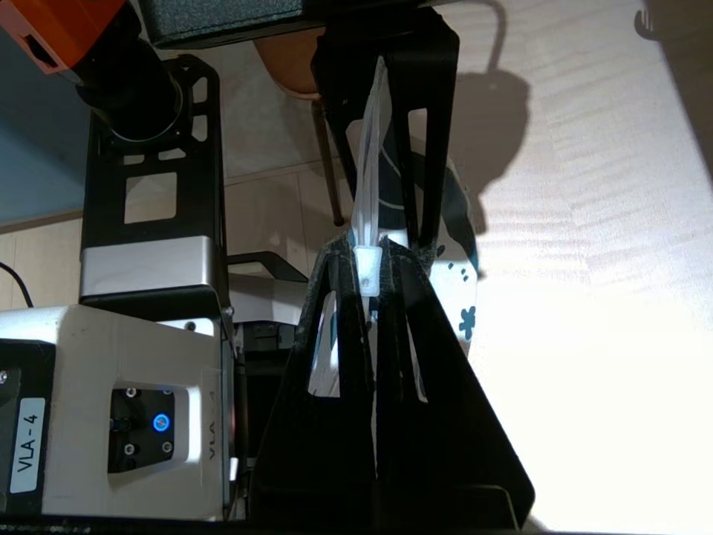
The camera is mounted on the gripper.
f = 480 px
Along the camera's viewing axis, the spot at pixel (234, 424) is 496 mm out.
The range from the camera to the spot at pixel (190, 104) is 543 mm.
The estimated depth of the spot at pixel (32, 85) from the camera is 905 mm.
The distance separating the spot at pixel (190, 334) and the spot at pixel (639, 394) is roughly 331 mm.
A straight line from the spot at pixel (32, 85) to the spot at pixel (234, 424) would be 855 mm long.
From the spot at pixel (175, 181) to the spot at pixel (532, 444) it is 445 mm.
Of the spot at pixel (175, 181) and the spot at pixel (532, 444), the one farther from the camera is the spot at pixel (175, 181).
